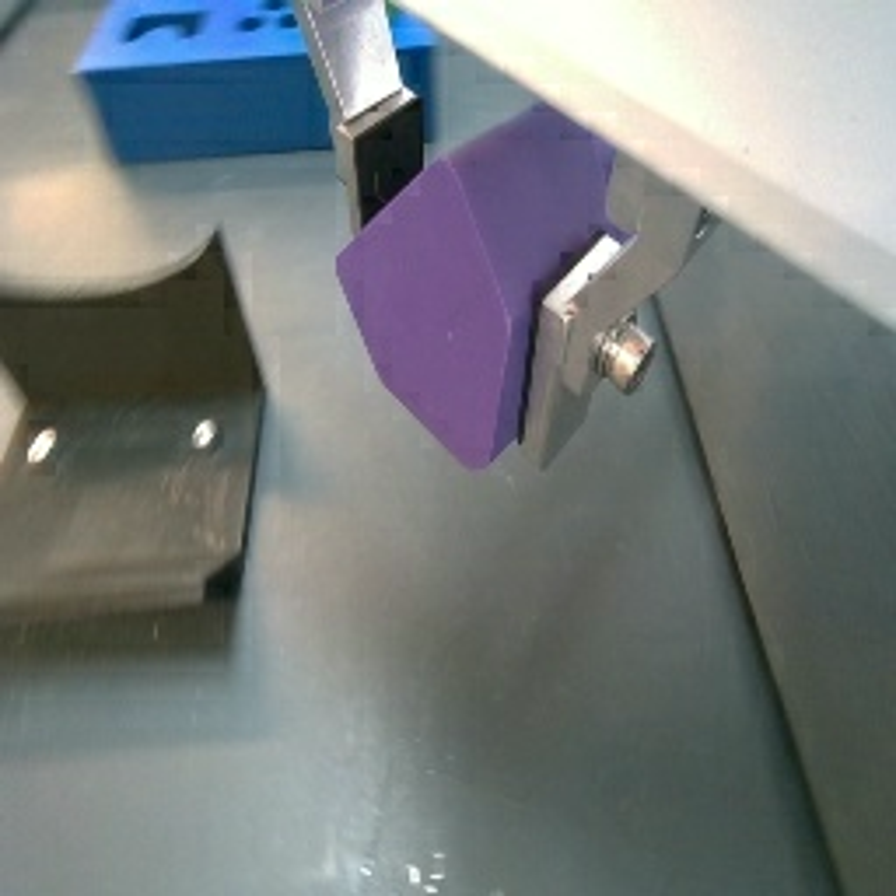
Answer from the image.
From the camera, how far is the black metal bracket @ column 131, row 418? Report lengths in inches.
Around 10.4 inches.
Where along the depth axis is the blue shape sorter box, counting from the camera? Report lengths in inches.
Around 13.7 inches.
